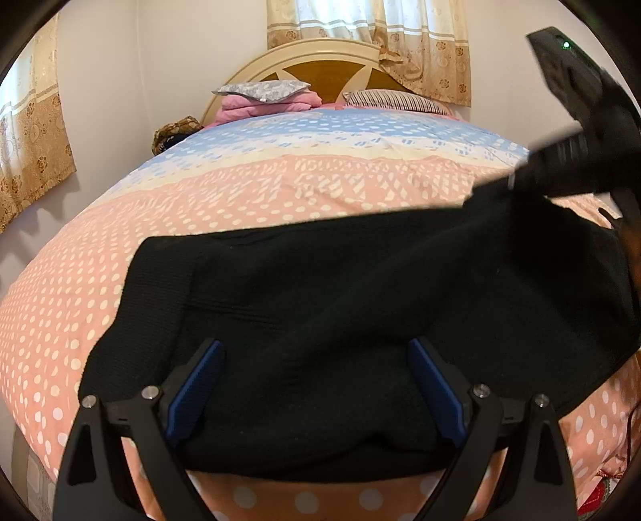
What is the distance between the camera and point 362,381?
0.300 feet

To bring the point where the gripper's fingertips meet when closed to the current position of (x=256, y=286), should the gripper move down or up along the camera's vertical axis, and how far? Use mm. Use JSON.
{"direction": "up", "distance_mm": 28}

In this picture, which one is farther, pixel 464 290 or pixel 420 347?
pixel 464 290

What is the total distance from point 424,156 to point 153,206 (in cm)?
41.8

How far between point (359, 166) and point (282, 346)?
0.914 ft

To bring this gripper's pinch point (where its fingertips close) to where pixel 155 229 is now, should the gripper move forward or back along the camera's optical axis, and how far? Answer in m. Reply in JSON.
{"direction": "forward", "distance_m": 0.092}

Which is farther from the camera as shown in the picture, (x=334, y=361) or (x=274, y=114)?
(x=274, y=114)

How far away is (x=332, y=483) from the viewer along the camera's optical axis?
0.065 meters

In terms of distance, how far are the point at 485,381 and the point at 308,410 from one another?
8.1 cm

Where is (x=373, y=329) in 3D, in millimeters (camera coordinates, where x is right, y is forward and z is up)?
(27, 104, -24)

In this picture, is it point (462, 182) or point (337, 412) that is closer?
point (337, 412)

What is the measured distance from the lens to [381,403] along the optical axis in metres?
0.081

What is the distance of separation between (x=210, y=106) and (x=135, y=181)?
1.394m

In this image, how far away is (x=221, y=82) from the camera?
1249mm

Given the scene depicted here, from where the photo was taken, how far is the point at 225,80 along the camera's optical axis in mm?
1240

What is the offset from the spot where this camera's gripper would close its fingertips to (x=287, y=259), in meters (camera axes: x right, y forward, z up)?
(-0.015, 0.013, 0.044)

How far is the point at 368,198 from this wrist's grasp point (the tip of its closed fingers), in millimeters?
160

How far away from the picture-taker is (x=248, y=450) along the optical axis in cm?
6.4

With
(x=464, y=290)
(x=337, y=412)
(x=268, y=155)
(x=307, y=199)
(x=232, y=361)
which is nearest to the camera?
(x=337, y=412)

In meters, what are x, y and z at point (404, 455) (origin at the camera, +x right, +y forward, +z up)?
(0.032, 0.065, -0.064)

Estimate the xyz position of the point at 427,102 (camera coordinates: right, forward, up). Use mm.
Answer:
(695, 1103, 1044)

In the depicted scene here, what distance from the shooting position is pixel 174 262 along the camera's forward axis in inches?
5.47

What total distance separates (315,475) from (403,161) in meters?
0.373

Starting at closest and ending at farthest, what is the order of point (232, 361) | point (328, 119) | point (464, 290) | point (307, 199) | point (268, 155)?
point (232, 361) → point (464, 290) → point (307, 199) → point (268, 155) → point (328, 119)

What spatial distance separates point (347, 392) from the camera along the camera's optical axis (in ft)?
0.287

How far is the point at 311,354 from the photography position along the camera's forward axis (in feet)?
0.320

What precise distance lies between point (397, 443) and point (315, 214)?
0.184 metres
